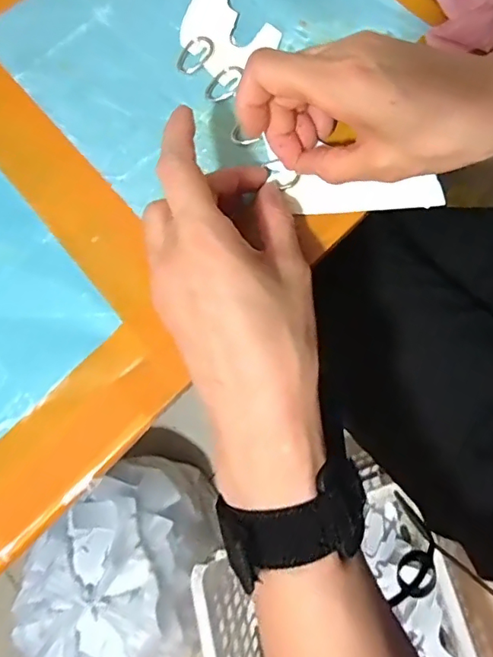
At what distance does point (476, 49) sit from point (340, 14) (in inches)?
3.69

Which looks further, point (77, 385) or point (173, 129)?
point (77, 385)

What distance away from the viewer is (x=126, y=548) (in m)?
0.846

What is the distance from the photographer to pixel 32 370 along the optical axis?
303 millimetres

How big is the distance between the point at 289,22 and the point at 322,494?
0.273 metres

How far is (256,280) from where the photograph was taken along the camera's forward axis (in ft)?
0.720

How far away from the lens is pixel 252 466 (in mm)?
230

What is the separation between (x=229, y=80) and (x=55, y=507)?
0.246 meters

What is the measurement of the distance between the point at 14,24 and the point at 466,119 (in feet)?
1.052

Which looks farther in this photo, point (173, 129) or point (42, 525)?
point (42, 525)

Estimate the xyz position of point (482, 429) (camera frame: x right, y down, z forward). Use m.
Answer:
(0.183, 0.068, 0.398)

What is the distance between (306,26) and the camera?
0.287 meters

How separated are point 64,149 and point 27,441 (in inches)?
6.45

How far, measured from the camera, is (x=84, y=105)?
31.2cm

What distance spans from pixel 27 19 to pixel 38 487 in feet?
0.970

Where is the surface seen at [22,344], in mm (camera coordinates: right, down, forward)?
(-119, 0, 306)

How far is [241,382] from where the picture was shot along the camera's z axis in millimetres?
225

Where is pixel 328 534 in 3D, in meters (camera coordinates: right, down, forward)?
(0.035, 0.073, 0.226)

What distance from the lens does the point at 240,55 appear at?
0.292 m

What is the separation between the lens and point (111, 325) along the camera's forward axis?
0.294 meters

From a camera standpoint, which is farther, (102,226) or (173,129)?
(102,226)
